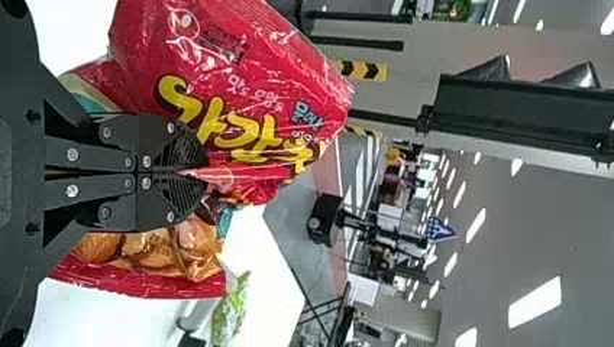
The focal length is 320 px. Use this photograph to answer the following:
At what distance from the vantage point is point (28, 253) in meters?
0.11

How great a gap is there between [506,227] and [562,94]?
4444 millimetres

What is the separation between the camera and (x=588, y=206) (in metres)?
3.12

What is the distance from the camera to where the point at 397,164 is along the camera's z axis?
10090 millimetres

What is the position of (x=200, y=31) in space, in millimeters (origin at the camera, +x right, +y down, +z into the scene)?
(-63, -84, 185)

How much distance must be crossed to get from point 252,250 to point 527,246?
15.417ft

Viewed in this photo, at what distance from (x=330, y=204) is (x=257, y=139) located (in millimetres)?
3882

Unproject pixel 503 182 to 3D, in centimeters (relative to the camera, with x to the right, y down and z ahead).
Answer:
(366.2, 20.4, 582.7)

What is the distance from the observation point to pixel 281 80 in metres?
0.21

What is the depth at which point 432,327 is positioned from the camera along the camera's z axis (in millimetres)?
7840

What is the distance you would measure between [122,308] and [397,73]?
2372mm

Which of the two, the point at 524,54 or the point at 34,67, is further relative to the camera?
the point at 524,54

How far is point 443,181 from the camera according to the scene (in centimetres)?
1055.2

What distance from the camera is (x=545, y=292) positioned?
346.1cm

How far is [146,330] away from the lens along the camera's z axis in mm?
571

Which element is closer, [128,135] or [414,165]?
[128,135]

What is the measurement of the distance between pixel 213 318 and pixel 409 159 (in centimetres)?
994.3

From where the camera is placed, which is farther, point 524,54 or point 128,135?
point 524,54

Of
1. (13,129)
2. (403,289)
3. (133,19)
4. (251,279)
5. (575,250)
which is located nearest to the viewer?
(13,129)

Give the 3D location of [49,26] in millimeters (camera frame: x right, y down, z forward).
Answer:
(-280, -159, 340)

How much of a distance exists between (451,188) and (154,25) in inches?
416.53

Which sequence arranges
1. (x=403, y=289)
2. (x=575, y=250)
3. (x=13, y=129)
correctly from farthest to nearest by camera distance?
1. (x=403, y=289)
2. (x=575, y=250)
3. (x=13, y=129)

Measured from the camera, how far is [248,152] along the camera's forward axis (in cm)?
23.8
